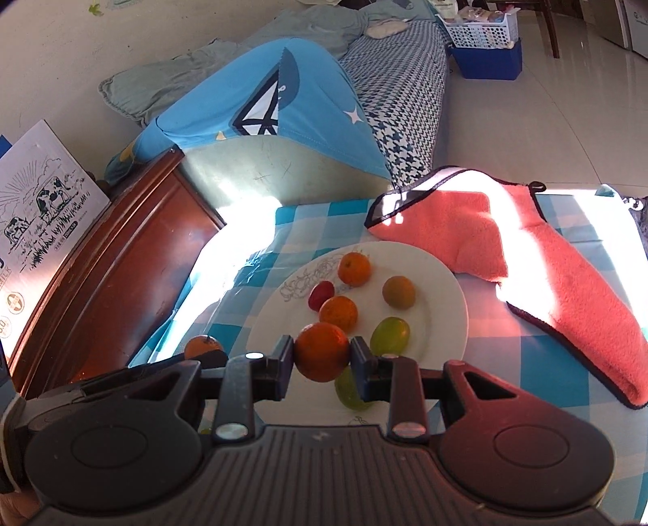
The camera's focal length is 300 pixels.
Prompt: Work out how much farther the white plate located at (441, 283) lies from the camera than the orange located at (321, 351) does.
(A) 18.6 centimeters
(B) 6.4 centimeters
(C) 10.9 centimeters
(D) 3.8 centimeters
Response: (C) 10.9 centimeters

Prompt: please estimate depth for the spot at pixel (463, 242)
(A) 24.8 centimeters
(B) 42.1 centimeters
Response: (A) 24.8 centimeters

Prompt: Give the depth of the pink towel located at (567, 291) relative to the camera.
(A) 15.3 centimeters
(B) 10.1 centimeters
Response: (A) 15.3 centimeters

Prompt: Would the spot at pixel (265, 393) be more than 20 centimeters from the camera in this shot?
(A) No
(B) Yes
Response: (A) No

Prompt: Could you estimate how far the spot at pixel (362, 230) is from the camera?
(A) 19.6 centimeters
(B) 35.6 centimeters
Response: (B) 35.6 centimeters

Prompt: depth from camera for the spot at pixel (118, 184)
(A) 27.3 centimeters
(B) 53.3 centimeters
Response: (B) 53.3 centimeters

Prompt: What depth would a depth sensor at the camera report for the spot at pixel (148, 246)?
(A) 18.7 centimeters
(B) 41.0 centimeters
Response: (B) 41.0 centimeters

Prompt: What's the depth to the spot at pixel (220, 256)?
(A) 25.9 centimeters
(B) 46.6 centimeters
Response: (B) 46.6 centimeters

